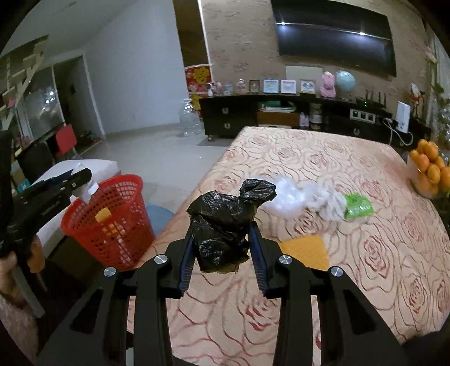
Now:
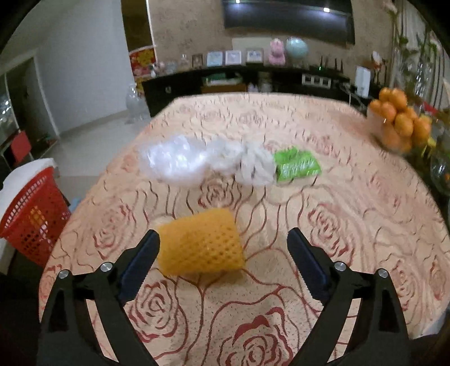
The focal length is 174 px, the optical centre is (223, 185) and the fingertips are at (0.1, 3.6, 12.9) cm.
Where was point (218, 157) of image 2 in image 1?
[311, 198]
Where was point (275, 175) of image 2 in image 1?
[344, 213]
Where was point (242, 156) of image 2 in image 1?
[328, 199]
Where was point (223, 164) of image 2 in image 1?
[314, 203]
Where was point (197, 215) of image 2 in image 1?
[296, 239]
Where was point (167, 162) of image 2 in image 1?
[279, 198]
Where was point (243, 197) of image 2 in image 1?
[324, 228]
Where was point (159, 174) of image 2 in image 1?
[269, 206]
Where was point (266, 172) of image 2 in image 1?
[341, 211]
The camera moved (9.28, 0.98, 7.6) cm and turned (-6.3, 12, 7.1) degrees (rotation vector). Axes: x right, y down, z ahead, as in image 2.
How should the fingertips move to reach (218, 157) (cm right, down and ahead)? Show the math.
Match in image 1: (311, 198)
Lens distortion: too large to triangulate
Depth by eye ≈ 19.9 cm
Right of the camera = (x − centre x) × depth / focal length = (218 − 223) × 19.9 / 174 = -0.6 cm
Down from the camera = (y − centre y) × depth / focal length = (157 − 185) × 19.9 / 174 = -3.2 cm
Offset = (right, down, depth) − fingertips = (-0.6, -3.2, 19.9) − (0.1, 3.6, 12.9) = (-0.7, -6.8, 7.0) cm
If I closed now, would that point be between the fingertips? no
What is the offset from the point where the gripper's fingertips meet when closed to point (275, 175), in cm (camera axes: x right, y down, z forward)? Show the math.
Match in image 1: (344, 213)
Lens distortion: too large to triangulate
Depth by eye ≈ 22.5 cm
Right of the camera ≈ 6.9 cm
Down from the camera ≈ -1.3 cm
Offset = (right, down, depth) − fingertips = (6.9, -1.3, 22.5) − (0.1, 3.6, 12.9) = (6.8, -4.9, 9.6) cm
If I closed now, would that point be between the fingertips? no
